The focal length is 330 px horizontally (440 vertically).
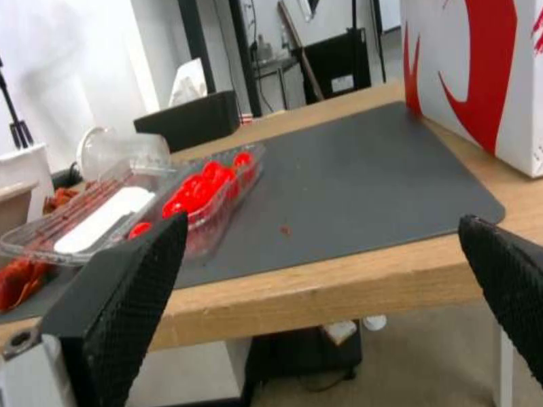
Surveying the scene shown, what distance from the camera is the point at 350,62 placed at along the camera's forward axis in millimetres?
2632

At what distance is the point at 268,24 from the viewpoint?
2.664m

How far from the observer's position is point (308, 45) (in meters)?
2.683

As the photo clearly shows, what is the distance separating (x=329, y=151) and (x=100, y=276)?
369 mm

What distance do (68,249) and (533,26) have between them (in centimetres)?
39.1

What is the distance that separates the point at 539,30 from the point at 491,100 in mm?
58

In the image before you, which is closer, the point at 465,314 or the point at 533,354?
the point at 533,354

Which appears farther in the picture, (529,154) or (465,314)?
(465,314)

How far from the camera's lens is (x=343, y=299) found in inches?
7.84

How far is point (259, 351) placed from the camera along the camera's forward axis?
1.270 m

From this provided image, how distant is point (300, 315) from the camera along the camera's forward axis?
209 mm

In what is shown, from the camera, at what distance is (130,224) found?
12.51 inches

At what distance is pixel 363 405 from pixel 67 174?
971 mm

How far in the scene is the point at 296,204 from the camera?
318mm

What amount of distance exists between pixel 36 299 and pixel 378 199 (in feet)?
1.041

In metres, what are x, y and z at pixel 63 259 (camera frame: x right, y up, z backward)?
(-0.178, -0.037, -0.296)

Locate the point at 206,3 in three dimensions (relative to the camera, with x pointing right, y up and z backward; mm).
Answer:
(-203, 481, -1073)

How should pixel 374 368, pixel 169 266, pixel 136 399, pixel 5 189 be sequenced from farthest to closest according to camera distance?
pixel 136 399
pixel 374 368
pixel 5 189
pixel 169 266

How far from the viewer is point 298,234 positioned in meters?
0.267

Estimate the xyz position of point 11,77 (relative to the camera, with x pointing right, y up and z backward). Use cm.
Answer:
(-70.9, 25.9, -95.4)

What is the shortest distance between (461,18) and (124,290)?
0.992 feet

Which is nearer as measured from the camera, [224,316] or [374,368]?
[224,316]

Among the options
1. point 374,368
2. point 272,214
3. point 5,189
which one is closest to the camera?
point 272,214
